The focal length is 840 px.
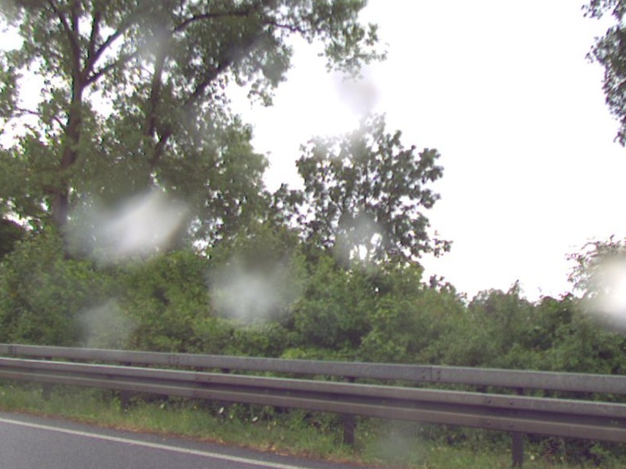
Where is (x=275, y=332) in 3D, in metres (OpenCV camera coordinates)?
(-0.52, 1.34, 11.65)

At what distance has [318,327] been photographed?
38.0 feet

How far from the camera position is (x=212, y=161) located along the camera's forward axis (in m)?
37.1

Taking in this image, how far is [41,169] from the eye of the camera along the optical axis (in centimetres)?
3481

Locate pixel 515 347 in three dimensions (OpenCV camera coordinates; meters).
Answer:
(2.50, 1.35, 10.17)

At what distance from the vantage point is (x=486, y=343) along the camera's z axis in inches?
361

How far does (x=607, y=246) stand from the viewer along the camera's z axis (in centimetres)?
1354

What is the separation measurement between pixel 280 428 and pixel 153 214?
23.3 metres

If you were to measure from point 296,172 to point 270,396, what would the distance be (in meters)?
34.4

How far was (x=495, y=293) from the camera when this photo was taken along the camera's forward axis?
1100cm

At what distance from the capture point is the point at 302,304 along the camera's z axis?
520 inches

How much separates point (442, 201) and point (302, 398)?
29527 mm

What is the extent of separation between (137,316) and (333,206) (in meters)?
31.9

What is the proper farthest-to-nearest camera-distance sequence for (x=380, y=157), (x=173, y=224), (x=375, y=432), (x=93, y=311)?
(x=380, y=157) > (x=173, y=224) > (x=93, y=311) > (x=375, y=432)

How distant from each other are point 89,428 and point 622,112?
12989 mm

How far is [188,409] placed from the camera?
12.4 metres

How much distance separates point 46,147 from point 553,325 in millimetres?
26083

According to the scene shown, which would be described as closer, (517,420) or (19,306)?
(517,420)

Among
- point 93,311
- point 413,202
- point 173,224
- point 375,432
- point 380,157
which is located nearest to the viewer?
point 375,432

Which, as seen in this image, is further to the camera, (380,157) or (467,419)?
(380,157)

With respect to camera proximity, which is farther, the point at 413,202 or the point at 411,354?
the point at 413,202

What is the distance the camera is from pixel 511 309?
378 inches

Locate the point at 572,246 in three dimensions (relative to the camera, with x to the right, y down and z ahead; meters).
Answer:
(4.17, 0.20, 13.37)
